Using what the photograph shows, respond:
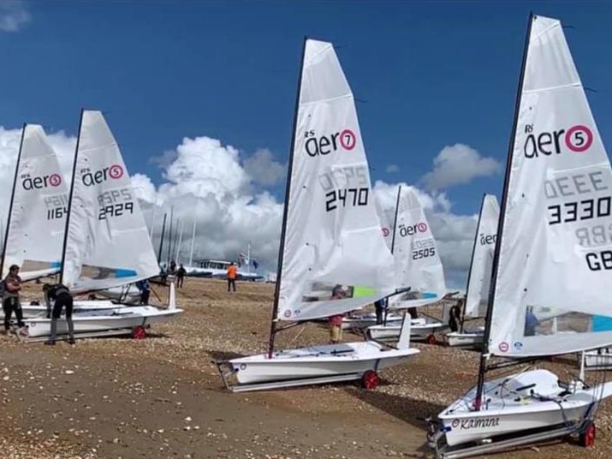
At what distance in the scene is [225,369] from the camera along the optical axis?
1376 cm

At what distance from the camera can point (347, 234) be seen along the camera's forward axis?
13.1 m

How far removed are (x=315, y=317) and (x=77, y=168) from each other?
8343 mm

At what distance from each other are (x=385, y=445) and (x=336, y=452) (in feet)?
2.92

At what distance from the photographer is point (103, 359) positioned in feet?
45.2

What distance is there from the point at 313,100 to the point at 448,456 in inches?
278

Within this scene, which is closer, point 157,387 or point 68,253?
point 157,387

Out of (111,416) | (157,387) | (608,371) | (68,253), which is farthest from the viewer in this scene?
(608,371)

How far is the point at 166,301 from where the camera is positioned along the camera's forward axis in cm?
2967

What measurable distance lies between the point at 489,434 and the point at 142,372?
6554 millimetres

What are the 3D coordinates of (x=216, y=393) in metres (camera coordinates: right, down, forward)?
(-1.48, 2.73, 11.59)

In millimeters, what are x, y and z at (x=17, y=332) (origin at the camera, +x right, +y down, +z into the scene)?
(-6410, 2292, 15531)

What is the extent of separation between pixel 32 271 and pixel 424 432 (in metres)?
12.5

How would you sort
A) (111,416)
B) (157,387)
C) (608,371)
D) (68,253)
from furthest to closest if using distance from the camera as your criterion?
(608,371), (68,253), (157,387), (111,416)

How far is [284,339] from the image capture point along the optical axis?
20.5 m

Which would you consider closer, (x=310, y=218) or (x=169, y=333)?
(x=310, y=218)

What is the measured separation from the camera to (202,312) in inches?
1033

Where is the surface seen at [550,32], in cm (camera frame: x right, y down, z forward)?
(348, -281, 982)

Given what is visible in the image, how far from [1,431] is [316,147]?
7.24m

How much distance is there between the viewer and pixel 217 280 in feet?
180

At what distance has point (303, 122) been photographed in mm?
13081

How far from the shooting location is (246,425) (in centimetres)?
973

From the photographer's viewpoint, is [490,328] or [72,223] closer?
[490,328]
